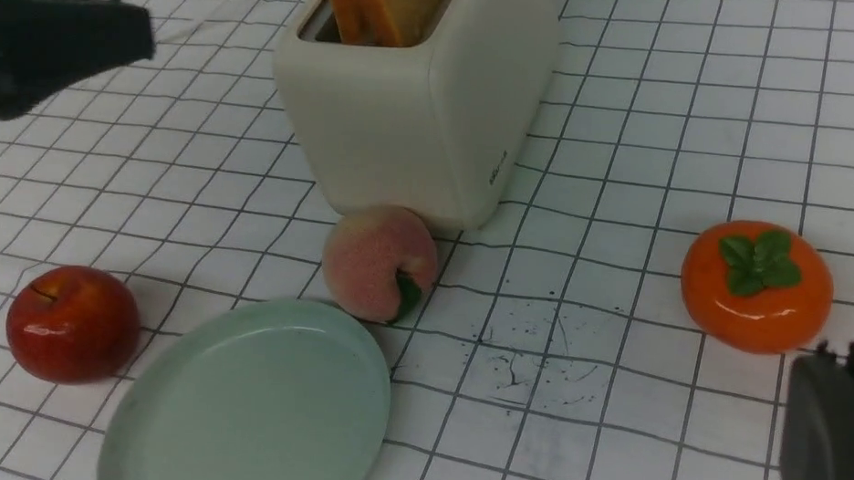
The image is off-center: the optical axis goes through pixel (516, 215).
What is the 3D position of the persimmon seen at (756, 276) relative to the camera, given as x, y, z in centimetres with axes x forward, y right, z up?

(47.9, 13.9, -3.5)

